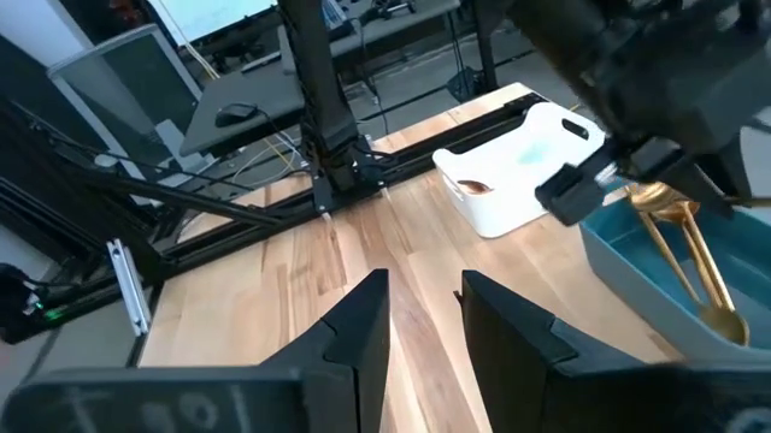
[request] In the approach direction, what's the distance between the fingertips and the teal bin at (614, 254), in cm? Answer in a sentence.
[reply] Projected onto the approach axis, the distance from the fingertips to the teal bin at (614, 254) comes to 21.7 cm.
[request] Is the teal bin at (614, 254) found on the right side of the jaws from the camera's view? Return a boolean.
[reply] true
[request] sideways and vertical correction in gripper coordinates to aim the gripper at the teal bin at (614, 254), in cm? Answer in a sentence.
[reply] The sideways and vertical offset from the gripper's axis to the teal bin at (614, 254) is 18.6 cm right and 9.8 cm down.
